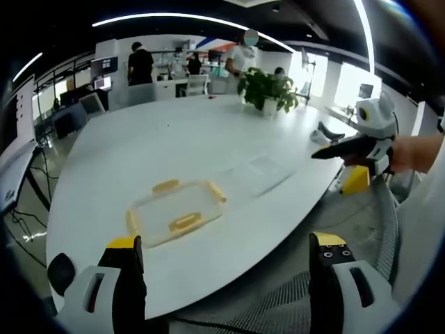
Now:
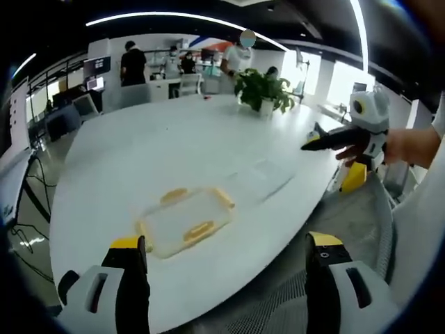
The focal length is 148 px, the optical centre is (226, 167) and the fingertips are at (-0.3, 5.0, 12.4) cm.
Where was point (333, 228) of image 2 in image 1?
[332, 228]
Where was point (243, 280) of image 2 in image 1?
[234, 273]
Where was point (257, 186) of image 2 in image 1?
[253, 181]
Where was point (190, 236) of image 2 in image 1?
[176, 226]
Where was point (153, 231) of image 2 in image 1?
[142, 220]
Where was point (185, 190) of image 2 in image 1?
[177, 182]
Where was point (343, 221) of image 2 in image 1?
[344, 221]
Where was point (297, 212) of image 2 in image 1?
[294, 210]
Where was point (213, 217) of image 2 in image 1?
[202, 210]
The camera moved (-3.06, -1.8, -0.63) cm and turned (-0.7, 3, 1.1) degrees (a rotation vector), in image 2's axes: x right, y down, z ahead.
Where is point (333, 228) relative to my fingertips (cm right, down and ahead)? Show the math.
In image 1: (332, 228)
Lens distortion: too large to triangulate
Depth ≈ 23.0 cm
Right of the camera ≈ 22.4 cm
Down from the camera ≈ 12.8 cm
From the fingertips = (right, down, depth) - fingertips = (22.4, 12.8, 23.0) - (-0.3, 5.0, 12.4) = (22.7, 7.8, 10.6) cm
If I closed now, would that point be between the fingertips? no
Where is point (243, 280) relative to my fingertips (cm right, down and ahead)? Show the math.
In image 1: (234, 273)
Lens distortion: too large to triangulate
Depth ≈ 18.6 cm
Right of the camera ≈ 2.7 cm
Down from the camera ≈ 18.2 cm
From the fingertips = (right, down, depth) - fingertips = (2.7, 18.2, 18.6) - (-0.3, 5.0, 12.4) = (3.0, 13.2, 6.2) cm
If I closed now, would that point be between the fingertips? no
